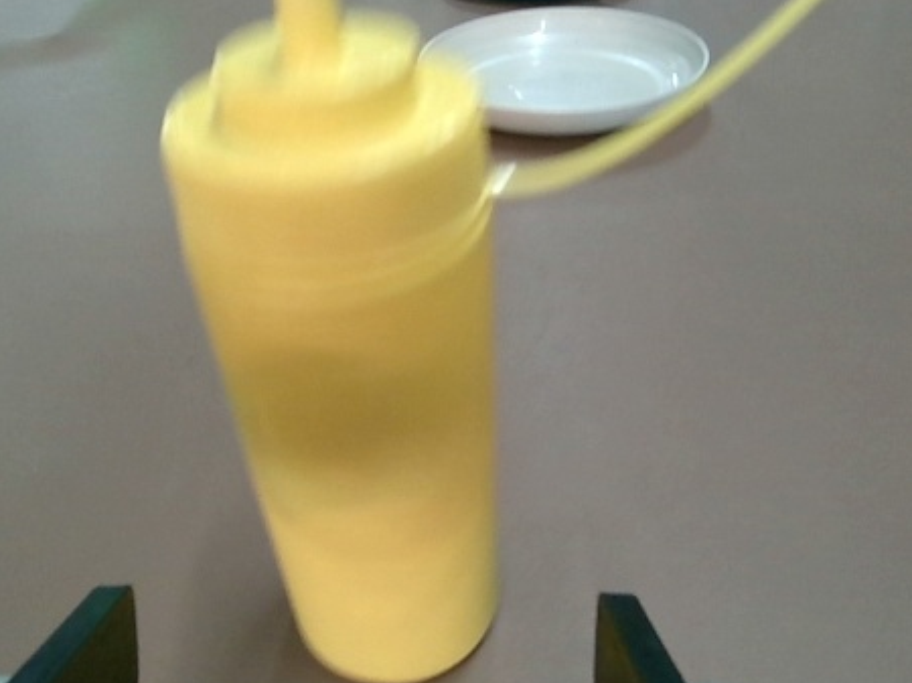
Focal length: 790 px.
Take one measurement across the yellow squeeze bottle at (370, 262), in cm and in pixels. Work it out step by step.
Real span ≈ 5.8 cm
Edge pixels: (200, 297), (490, 239)
Apparent span = √((490 − 200)² + (297 − 239)²) = 296 px
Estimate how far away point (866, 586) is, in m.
0.238
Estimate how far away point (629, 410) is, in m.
0.303
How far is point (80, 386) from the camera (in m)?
0.341
